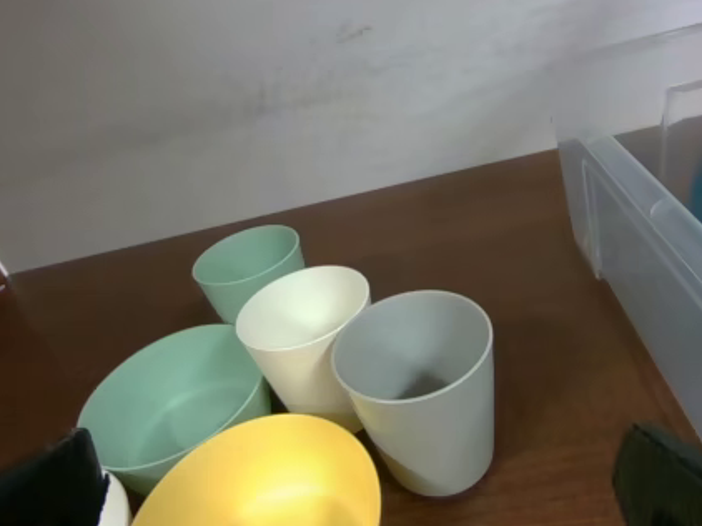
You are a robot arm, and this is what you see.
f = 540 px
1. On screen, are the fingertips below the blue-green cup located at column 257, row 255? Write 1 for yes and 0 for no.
1
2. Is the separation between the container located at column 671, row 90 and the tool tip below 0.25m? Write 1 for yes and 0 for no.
0
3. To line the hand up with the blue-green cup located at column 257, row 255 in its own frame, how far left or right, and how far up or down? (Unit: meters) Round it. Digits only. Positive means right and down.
[-0.08, 0.10]
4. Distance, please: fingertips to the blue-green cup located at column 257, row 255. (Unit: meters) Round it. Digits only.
0.33
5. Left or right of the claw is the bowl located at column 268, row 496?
left
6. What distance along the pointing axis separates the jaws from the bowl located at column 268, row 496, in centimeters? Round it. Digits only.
13
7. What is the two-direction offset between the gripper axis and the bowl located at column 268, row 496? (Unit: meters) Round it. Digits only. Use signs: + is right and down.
[-0.05, 0.17]
